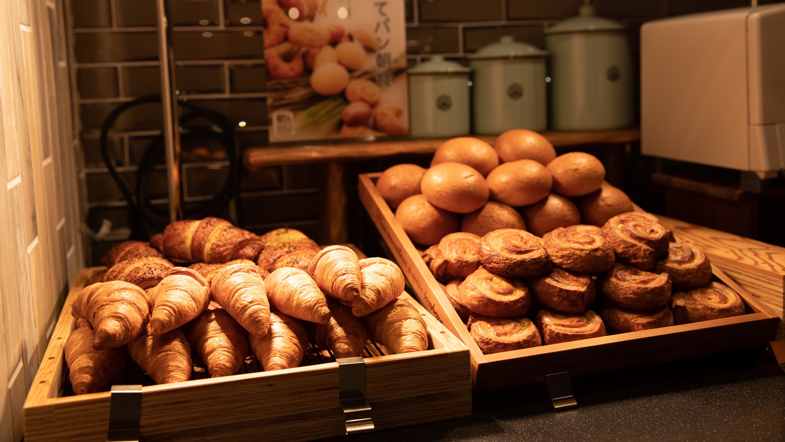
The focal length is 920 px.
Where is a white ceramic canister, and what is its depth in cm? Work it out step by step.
Position in the image: (508, 87)
Endpoints: (507, 130), (510, 35)
Span in the image = √((510 − 507)² + (130 − 35)²) = 95 px
Actual span ≈ 16.7 cm
Distance = focal length × actual span / span in the image = 920 × 16.7 / 95 = 161.7 cm
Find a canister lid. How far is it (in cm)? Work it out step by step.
Position in the image: (508, 50)
Endpoints: (468, 56), (547, 51)
Span in the image = √((547 − 468)² + (56 − 51)²) = 79 px
Actual span ≈ 13.8 cm
Distance = focal length × actual span / span in the image = 920 × 13.8 / 79 = 160.7 cm
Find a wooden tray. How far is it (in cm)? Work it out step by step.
Position in the image: (256, 393)
Endpoints: (26, 402), (469, 387)
Span in the image = √((469 − 26)² + (402 − 387)²) = 443 px
Actual span ≈ 49.4 cm
Distance = focal length × actual span / span in the image = 920 × 49.4 / 443 = 102.6 cm
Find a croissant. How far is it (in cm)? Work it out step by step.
Position in the image: (205, 241)
Endpoints: (161, 241), (260, 240)
Span in the image = √((260 − 161)² + (241 − 240)²) = 99 px
Actual span ≈ 14.2 cm
Distance = focal length × actual span / span in the image = 920 × 14.2 / 99 = 132.0 cm
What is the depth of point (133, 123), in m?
1.607
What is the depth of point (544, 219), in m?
1.350
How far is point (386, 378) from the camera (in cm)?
105.6
